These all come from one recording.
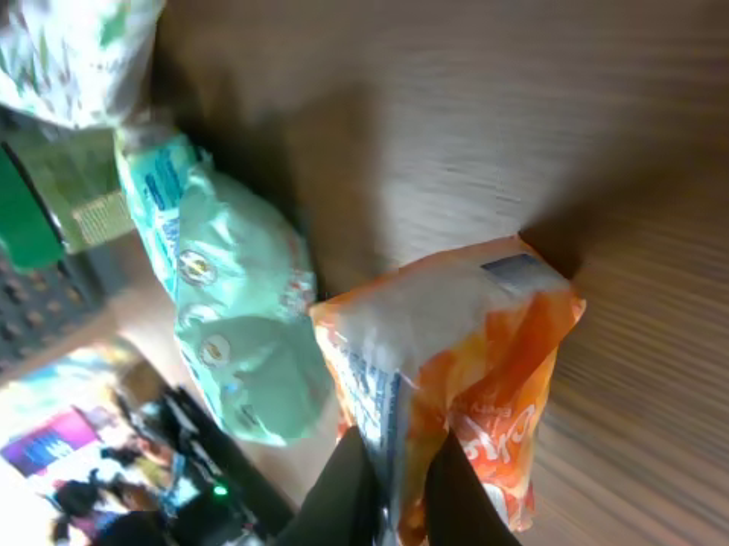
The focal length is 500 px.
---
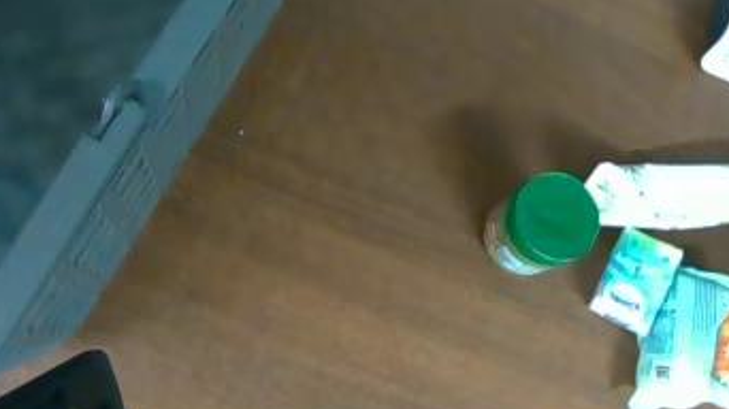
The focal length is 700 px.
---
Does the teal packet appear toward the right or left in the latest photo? right
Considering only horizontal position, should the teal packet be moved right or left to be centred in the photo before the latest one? right
